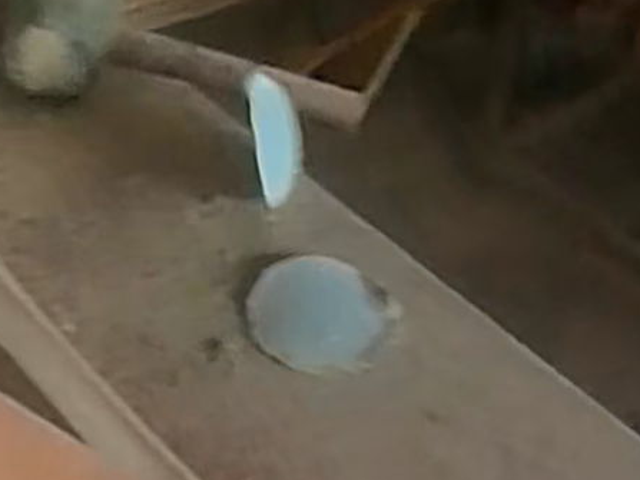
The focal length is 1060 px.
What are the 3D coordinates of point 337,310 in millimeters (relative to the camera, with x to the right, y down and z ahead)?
(13, 54, 812)

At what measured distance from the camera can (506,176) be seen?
187.5 cm

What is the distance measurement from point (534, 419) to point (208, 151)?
370 millimetres

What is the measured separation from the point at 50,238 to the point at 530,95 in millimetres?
1128

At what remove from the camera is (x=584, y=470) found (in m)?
0.713

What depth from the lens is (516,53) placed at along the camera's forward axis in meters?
1.777

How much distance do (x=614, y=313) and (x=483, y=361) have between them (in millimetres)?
1079

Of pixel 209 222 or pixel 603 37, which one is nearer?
pixel 209 222

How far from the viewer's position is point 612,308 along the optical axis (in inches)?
71.14

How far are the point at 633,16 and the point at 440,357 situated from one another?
0.875 m

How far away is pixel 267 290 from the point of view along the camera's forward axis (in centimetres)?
82.0

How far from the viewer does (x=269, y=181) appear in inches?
35.25

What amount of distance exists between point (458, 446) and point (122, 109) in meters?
0.423

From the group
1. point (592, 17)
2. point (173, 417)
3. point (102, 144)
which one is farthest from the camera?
point (592, 17)

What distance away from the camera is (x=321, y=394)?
30.56 inches

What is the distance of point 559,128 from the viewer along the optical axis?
6.011 feet

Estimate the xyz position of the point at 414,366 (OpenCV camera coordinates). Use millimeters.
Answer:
(71, 95, 795)

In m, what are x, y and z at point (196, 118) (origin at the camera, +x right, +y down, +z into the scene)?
(-0.109, -0.106, 0.945)

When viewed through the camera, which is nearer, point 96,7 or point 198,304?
point 198,304

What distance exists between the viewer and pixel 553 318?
1.845 meters

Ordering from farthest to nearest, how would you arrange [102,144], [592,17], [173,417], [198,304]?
[592,17], [102,144], [198,304], [173,417]

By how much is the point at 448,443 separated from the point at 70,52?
478mm

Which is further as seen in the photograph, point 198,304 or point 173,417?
point 198,304
